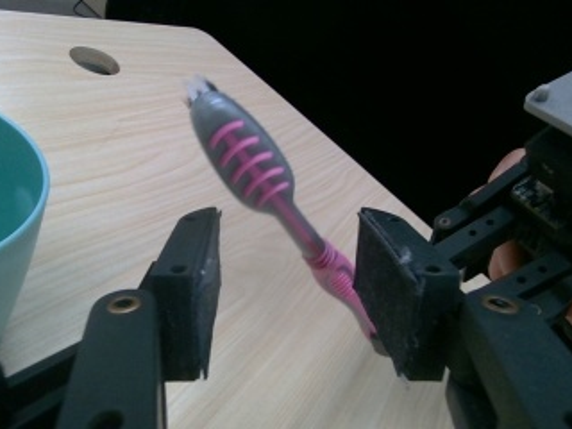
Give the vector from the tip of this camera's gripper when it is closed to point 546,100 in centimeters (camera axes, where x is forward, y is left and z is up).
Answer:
(4.7, -10.2, 5.2)

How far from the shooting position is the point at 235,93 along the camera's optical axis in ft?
1.64

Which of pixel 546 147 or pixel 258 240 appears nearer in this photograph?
pixel 546 147

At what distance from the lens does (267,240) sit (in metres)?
0.33

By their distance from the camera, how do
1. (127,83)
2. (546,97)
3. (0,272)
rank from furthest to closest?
1. (127,83)
2. (546,97)
3. (0,272)

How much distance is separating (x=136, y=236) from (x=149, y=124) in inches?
5.57

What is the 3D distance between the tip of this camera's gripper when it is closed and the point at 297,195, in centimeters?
29.8

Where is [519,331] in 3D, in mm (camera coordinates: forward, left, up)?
(66, -38, -19)

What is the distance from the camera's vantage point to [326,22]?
0.85 metres

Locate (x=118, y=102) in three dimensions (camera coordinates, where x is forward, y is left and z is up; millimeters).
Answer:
(354, 158, 106)

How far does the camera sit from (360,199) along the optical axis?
47.8cm

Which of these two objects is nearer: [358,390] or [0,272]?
[0,272]

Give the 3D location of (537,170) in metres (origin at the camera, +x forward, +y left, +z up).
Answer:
(0.180, -0.110, 0.019)

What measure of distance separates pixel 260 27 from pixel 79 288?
88.8cm

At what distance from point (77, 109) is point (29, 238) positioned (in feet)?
0.78

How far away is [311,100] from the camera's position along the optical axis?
923 millimetres

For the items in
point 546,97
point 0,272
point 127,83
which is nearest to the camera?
point 0,272

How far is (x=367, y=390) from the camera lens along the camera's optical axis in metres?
0.28

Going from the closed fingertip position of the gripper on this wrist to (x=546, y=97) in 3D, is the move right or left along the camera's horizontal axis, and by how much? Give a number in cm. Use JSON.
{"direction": "right", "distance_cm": 10.2}

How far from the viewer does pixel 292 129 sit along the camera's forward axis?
512mm

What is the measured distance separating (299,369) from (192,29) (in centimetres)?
51.4

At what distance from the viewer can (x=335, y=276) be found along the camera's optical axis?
0.388 feet

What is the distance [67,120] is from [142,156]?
0.214ft

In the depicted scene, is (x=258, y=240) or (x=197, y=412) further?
(x=258, y=240)

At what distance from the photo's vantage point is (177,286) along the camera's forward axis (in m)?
0.07

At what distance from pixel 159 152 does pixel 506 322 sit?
31.5 cm

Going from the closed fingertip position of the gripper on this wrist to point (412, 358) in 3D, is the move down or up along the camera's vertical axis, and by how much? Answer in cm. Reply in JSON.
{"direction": "down", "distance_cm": 2.1}
